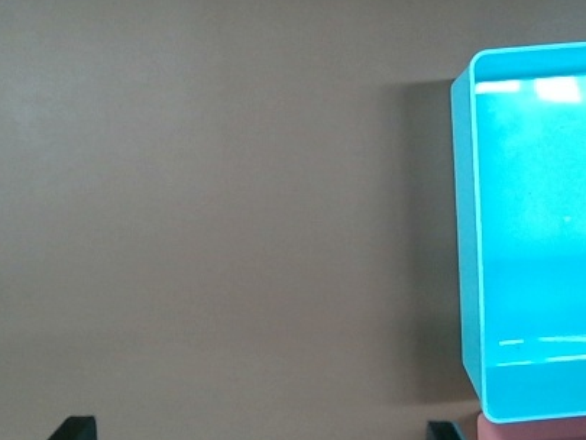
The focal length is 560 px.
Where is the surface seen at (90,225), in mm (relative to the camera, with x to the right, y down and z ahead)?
(-206, 5, 571)

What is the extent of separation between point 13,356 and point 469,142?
505 millimetres

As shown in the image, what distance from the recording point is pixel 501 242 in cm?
56.5

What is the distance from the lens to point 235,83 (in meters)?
0.55

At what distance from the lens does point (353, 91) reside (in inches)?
21.62

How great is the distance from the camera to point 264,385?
1.926ft

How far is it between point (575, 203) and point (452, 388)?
0.23 meters

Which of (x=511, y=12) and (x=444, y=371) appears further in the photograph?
(x=444, y=371)

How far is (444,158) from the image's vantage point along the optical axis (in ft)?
1.82

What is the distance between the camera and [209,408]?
592mm

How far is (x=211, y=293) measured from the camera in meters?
0.58

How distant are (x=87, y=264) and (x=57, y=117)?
0.15 meters

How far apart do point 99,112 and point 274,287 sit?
247 millimetres

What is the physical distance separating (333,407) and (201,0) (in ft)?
1.42

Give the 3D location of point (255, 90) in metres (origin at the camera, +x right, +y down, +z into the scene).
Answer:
(-0.037, -0.127, 0.551)

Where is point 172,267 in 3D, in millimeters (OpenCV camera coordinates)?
(-123, 48, 574)

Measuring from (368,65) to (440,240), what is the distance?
0.19m

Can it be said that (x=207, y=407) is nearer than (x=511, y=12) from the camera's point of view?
No

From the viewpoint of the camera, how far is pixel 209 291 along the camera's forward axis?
576mm

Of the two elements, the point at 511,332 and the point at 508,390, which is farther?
the point at 511,332

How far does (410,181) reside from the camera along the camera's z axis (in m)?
0.56
